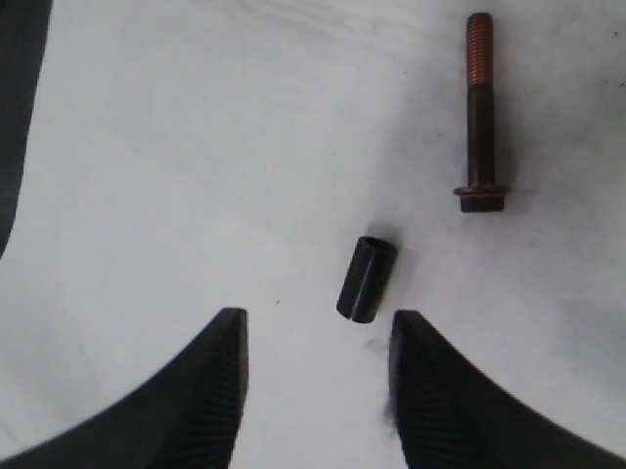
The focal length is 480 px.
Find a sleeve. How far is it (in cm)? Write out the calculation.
Position in the image: (368, 278)
Edge pixels: (353, 321), (380, 240)
Apparent size = sqrt((380 - 353)**2 + (321 - 240)**2) = 85 px
Physical size ~ 3.6 cm
Distance = focal length * physical size / apparent size = 480 * 3.6 / 85 = 20.3 cm
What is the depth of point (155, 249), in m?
0.28
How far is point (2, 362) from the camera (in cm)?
36.5
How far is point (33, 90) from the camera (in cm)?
32.2
